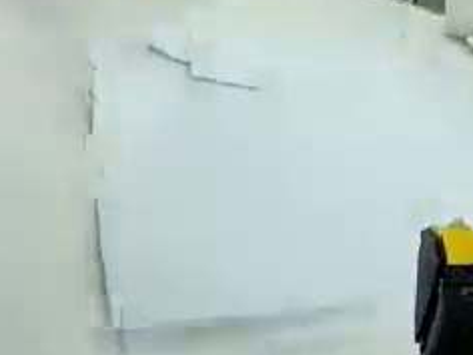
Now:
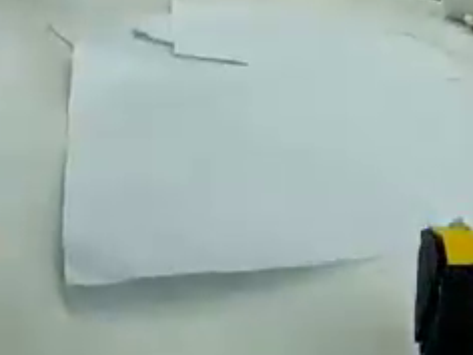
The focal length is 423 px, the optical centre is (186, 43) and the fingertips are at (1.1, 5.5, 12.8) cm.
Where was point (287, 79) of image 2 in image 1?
[300, 107]
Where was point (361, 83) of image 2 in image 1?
[369, 113]
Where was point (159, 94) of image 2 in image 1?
[176, 113]
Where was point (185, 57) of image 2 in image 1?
[201, 79]
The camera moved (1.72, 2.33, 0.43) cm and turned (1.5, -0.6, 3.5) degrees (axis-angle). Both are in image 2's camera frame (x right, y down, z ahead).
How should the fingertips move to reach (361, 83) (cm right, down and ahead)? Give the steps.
Match in image 1: (369, 113)
Lens distortion: too large to triangulate
Estimated depth ≈ 31.6 cm
Right of the camera ≈ 14.0 cm
Down from the camera ≈ 3.2 cm
From the fingertips = (right, down, depth) - fingertips = (14.0, 3.2, 31.6) - (1.1, 5.5, 12.8) = (12.9, -2.3, 18.8) cm
Between the fingers? no
